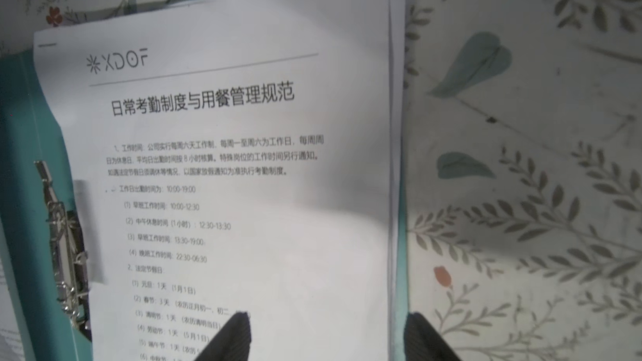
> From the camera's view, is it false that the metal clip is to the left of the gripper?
no
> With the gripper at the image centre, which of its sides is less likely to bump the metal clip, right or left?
right
